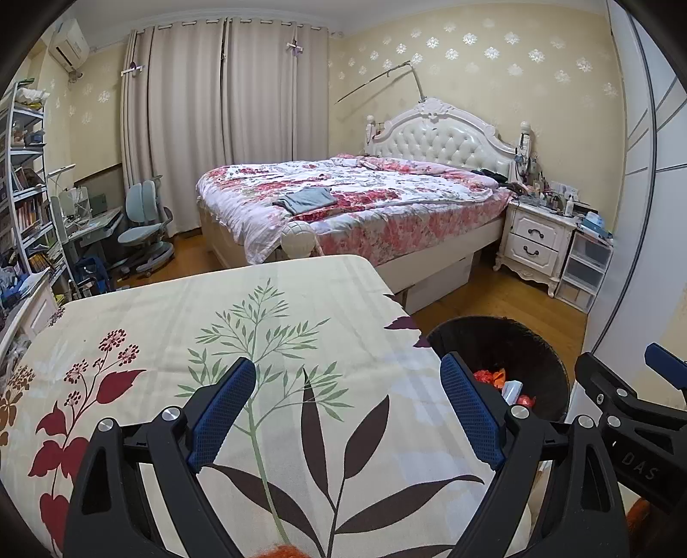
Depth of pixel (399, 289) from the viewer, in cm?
111.3 cm
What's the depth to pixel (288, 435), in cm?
19.8 cm
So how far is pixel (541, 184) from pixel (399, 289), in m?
1.577 m
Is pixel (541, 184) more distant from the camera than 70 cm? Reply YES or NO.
YES
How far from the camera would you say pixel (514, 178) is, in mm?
1679 mm
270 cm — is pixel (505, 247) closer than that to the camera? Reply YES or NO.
YES
